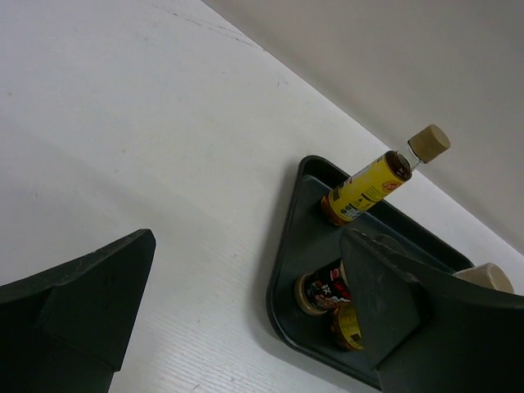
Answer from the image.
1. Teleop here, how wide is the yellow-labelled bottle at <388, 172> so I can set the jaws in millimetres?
About 35 mm.
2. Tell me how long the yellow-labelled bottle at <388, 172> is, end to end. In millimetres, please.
About 149 mm.
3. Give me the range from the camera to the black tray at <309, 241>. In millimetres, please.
About 358 mm.
